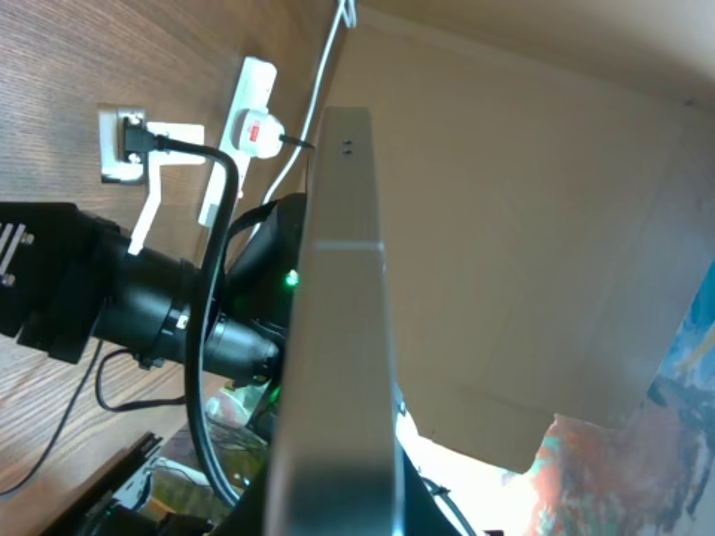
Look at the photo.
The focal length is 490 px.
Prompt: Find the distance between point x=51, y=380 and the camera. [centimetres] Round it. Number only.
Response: 40

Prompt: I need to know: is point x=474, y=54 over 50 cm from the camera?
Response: Yes

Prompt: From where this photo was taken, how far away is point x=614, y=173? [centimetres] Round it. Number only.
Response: 89

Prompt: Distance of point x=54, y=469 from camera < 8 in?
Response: No

